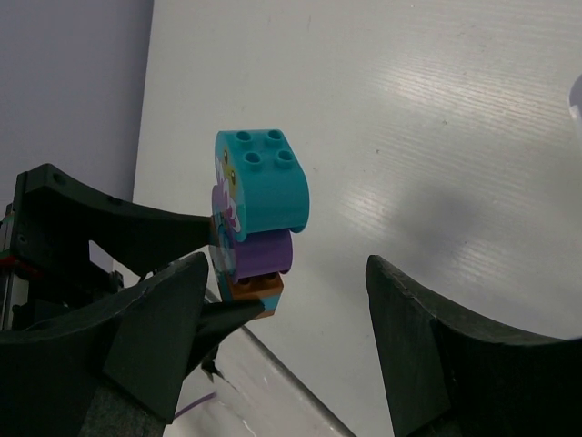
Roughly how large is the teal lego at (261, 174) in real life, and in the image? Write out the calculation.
Real size ≈ 5.1 cm
Opposite edges: (254, 130), (270, 229)
Size in the image = sqrt((270 - 254)^2 + (229 - 130)^2) = 100 px
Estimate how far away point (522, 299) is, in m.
0.249
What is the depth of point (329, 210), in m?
0.364
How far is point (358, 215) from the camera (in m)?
0.340
